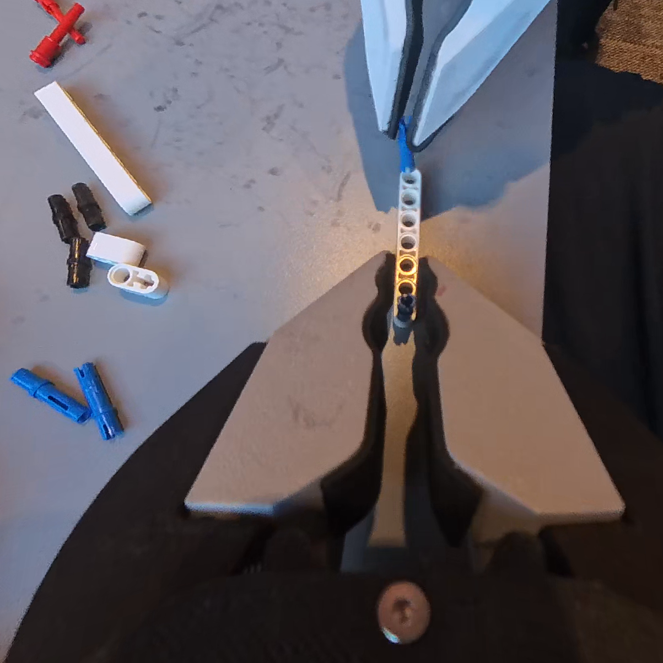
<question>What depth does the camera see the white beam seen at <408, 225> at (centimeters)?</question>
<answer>About 14.7 centimeters.</answer>
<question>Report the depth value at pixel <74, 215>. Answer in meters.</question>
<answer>About 0.165 meters.</answer>
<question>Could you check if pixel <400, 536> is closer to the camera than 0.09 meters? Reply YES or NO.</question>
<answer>NO.</answer>
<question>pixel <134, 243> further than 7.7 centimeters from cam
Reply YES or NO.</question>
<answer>YES.</answer>
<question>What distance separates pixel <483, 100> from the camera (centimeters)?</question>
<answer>About 16.0 centimeters.</answer>
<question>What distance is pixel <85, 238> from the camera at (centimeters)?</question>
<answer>About 16.3 centimeters.</answer>
